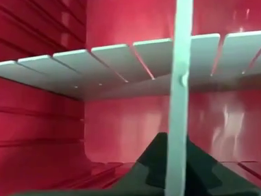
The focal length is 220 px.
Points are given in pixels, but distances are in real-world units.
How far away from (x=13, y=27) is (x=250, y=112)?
23.9cm

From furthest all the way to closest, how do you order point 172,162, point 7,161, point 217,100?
point 217,100
point 7,161
point 172,162

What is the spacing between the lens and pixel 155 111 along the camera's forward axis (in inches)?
9.81

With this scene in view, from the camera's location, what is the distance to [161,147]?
3.42 inches

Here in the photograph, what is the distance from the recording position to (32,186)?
18.5cm

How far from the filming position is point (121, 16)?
0.287 m

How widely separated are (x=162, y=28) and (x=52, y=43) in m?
0.126

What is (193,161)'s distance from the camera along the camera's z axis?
7.2cm

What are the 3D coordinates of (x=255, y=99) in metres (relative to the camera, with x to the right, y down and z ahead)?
(0.136, 0.002, 0.228)

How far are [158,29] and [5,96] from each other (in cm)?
18.0

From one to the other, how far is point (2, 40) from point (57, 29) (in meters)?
0.076

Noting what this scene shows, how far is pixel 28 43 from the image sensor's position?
204mm

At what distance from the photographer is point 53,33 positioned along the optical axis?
0.239 metres

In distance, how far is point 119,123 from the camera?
0.853 feet

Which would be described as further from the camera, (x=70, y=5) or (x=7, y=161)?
(x=70, y=5)

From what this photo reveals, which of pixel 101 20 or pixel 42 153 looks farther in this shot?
pixel 101 20

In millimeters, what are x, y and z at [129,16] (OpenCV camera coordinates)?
(0, -104, 284)

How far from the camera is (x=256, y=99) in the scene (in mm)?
228

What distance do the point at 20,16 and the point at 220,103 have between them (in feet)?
0.688

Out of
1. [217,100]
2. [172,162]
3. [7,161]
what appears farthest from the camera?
[217,100]

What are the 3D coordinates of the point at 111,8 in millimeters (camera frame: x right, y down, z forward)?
(-23, -116, 292)

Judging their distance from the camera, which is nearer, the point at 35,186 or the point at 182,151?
the point at 182,151

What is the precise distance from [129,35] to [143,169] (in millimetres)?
234
